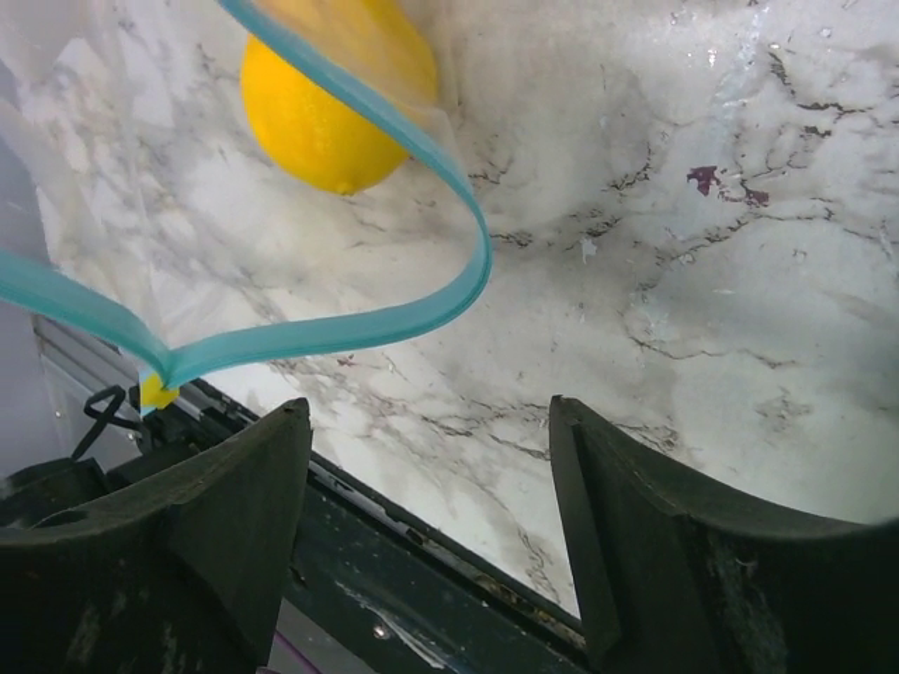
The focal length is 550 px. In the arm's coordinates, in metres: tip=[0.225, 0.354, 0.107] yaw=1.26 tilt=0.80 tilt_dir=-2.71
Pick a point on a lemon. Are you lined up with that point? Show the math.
Lemon: pixel (311, 134)
Spot straight below the gripper: (571, 329)
Offset right in the image ≈ -0.059 m
Offset up in the image ≈ 0.075 m
Image right, in the arm's axes = (cos(yaw), sin(yaw)) = (cos(1.26), sin(1.26)) = (0.306, 0.952)
Image up, in the arm's axes = (-sin(yaw), cos(yaw)) = (-0.952, 0.306)
Move = offset right × image right + offset up × image up = -0.059 × (0.306, 0.952) + 0.075 × (-0.952, 0.306) = (-0.089, -0.033) m
New position = tip + move = (0.225, 0.354) + (-0.089, -0.033) = (0.136, 0.321) m
Distance to move = √((-0.089)² + (-0.033)²) = 0.095 m
Lined up (within 0.02 m)? 0.095 ≥ 0.02, so no
